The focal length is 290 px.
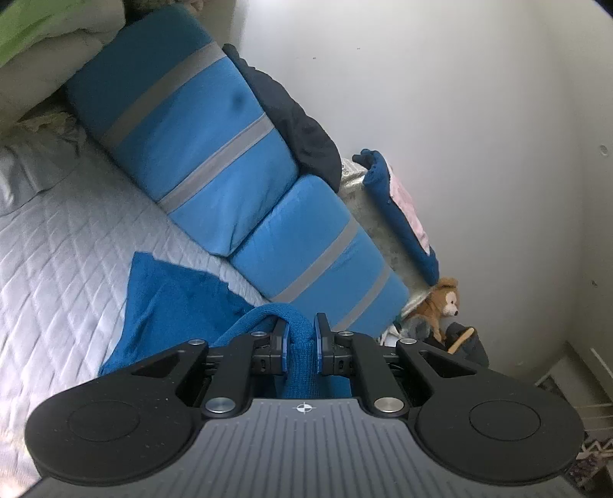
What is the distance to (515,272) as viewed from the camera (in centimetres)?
144.9

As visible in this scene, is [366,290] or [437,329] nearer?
[366,290]

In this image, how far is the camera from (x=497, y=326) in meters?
1.72

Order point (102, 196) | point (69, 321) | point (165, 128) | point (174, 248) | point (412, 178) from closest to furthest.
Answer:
point (69, 321), point (102, 196), point (165, 128), point (174, 248), point (412, 178)

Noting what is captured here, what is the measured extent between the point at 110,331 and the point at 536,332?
3.09 metres

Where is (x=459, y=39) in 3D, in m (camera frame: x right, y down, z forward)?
(0.614, -0.854, 0.744)

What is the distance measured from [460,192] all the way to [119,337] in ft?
4.26

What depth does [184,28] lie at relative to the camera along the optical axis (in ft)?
1.28

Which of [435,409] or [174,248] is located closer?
[435,409]

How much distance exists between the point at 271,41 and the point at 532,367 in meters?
4.08

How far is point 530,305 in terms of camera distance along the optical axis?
5.565 feet

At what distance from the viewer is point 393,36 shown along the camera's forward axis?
2.430 ft

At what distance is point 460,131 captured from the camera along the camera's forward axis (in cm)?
95.7

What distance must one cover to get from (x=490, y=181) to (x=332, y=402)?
140.2 cm

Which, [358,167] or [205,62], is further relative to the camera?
[358,167]

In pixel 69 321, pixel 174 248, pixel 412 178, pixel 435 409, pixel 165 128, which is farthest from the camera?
pixel 412 178

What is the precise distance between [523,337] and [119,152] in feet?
9.80

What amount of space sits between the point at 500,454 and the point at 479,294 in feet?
5.86

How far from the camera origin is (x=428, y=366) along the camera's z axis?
75 millimetres

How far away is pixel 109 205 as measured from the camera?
1.352ft

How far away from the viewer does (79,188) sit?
353 mm

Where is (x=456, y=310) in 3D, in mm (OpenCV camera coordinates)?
(710, 260, 1166)

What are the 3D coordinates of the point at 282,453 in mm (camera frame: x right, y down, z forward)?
(-4, 39, 45)
